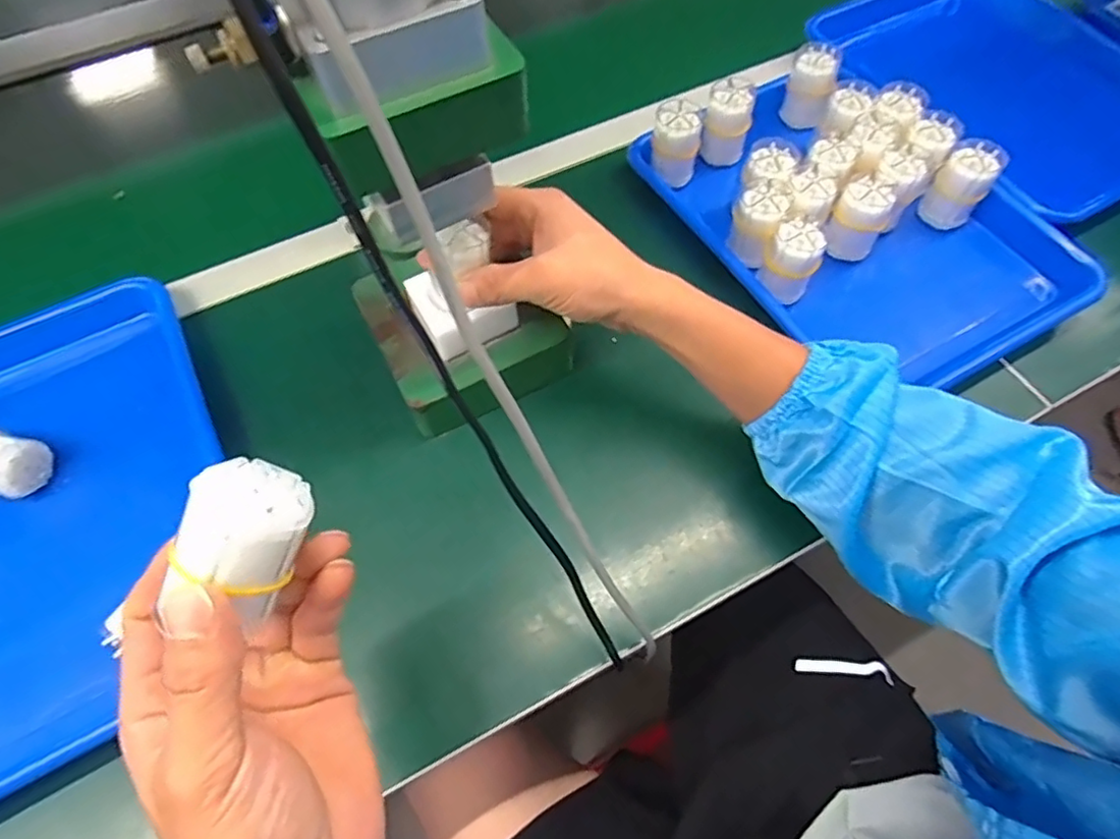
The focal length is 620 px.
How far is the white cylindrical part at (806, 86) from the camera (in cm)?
56.6
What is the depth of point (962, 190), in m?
0.48
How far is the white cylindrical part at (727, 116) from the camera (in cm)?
54.5
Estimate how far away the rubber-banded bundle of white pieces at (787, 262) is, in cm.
46.8
